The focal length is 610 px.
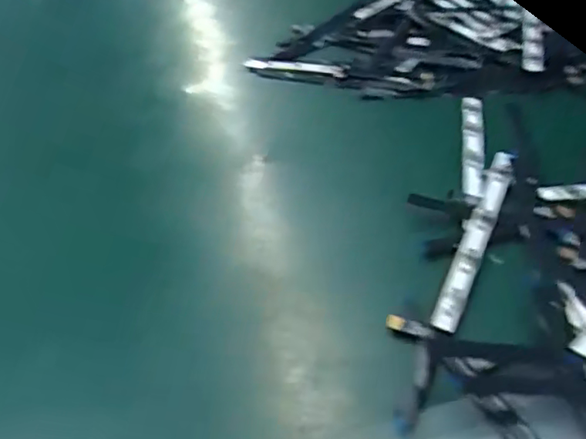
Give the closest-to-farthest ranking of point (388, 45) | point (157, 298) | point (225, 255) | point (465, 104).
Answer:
point (465, 104) < point (388, 45) < point (225, 255) < point (157, 298)

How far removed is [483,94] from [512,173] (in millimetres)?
40

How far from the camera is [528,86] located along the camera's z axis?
0.615ft

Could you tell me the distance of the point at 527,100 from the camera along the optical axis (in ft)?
0.606

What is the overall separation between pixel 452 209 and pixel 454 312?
0.030 m

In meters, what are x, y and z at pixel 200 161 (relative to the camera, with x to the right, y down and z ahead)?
(-0.066, -0.042, 0.439)

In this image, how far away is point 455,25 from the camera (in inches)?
8.37

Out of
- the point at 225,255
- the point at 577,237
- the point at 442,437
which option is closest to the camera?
the point at 442,437

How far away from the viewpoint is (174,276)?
0.499m

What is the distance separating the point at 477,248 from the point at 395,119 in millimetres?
60

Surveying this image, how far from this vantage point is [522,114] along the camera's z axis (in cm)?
18.0

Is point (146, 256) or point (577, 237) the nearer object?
point (577, 237)

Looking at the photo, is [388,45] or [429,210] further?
[388,45]

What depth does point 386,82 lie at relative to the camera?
0.653 feet

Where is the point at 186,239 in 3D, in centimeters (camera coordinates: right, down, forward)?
(-8.3, 1.5, 47.9)

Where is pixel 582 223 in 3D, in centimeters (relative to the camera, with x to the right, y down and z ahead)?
(6.7, 0.1, 14.1)

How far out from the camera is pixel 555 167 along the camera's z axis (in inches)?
6.33

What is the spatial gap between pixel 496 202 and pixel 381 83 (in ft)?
0.221

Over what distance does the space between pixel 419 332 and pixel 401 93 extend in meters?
0.094

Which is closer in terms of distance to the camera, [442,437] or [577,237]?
[442,437]

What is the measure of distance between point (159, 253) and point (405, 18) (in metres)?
0.322

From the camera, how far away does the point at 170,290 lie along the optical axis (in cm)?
50.6

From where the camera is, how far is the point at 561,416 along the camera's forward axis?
0.351ft
